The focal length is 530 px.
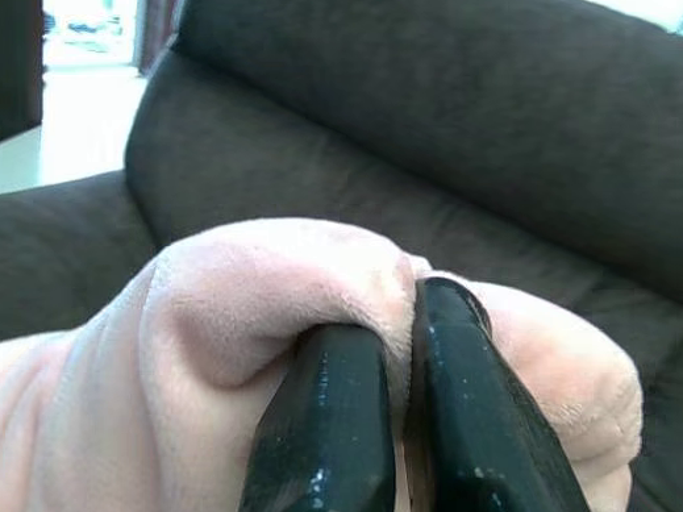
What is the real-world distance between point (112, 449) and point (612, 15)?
563mm

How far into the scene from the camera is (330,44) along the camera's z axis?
53.7cm

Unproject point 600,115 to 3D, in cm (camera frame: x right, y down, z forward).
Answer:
(22.8, -12.4, 46.6)

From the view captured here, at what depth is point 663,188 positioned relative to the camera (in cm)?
46.2

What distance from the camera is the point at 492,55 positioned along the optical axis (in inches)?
19.25

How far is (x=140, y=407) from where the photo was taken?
8.6 centimetres

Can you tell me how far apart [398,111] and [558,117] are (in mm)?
150

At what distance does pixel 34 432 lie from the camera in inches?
4.06

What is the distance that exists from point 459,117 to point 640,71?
0.516 ft

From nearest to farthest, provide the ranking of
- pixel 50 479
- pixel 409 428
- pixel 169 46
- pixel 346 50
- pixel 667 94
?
pixel 409 428
pixel 50 479
pixel 667 94
pixel 346 50
pixel 169 46

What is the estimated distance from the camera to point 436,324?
0.250ft

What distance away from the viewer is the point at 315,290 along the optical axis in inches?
3.00

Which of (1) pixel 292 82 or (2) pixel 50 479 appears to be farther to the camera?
(1) pixel 292 82

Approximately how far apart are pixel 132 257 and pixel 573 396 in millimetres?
594

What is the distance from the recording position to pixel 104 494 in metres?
0.09

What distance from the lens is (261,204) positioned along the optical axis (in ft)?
1.93

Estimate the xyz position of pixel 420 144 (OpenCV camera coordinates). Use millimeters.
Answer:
(79, -113, 534)

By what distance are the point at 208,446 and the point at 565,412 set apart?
2.36 inches

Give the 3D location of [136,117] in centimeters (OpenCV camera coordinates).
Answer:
(-26.2, -17.7, 67.3)

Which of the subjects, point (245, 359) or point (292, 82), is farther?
point (292, 82)

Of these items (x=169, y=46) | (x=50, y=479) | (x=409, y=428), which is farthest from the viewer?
(x=169, y=46)

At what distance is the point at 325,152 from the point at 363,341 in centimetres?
52.5

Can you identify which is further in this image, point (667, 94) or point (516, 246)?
point (516, 246)
